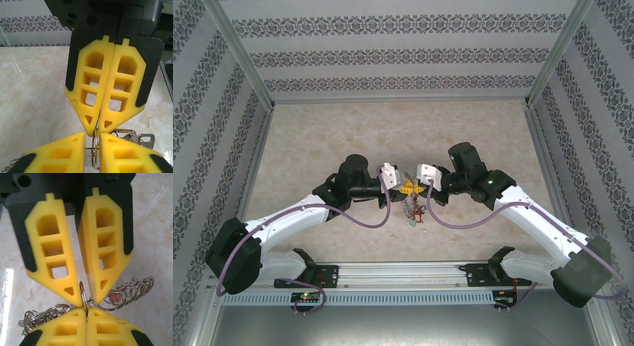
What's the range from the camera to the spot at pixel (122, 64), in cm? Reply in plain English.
About 9.3 centimetres from the camera.
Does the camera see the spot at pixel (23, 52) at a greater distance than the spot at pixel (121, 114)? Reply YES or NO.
YES
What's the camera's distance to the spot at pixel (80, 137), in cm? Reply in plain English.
I'd say 8.1 centimetres.
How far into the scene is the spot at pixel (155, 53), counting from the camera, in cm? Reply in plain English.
Roughly 8.0 centimetres.
